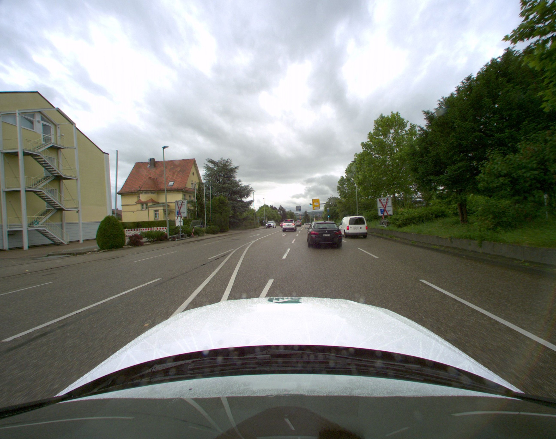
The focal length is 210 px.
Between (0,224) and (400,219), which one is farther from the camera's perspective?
(0,224)

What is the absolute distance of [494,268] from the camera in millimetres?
6115

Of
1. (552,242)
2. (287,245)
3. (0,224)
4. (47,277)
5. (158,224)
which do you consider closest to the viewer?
(552,242)

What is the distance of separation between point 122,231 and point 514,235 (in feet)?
67.2

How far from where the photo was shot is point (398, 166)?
68.8ft

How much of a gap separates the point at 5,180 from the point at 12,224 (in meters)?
3.64

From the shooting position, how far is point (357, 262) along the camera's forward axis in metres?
7.22

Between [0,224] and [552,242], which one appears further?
[0,224]

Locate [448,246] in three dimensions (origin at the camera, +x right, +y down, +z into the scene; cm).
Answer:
(783, 130, 976)

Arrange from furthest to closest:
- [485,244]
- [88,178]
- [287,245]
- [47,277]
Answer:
[88,178] → [287,245] → [485,244] → [47,277]

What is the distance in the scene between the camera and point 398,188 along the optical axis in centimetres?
1884

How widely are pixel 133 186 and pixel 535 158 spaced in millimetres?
56729

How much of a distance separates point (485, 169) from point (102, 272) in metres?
13.6

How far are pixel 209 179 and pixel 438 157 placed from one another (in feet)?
139

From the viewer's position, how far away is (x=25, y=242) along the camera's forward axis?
61.3 ft

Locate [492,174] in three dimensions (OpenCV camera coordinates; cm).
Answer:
(717, -147, 708)

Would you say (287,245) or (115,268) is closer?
(115,268)

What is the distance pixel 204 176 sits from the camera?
4534cm

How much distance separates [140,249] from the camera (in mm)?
14823

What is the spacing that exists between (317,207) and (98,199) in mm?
46652

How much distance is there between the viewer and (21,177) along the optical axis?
56.6 feet

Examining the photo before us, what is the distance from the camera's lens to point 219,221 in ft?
103

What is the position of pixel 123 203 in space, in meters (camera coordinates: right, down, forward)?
(-34.26, -3.14, 44.98)
